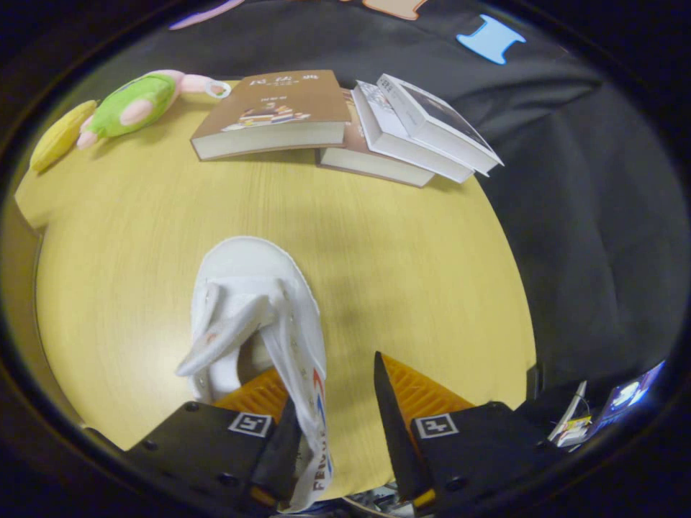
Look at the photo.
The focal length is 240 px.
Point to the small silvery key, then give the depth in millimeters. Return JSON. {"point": null, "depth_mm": null}
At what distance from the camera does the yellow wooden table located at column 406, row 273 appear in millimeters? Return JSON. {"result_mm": 255}
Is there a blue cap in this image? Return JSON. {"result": false}
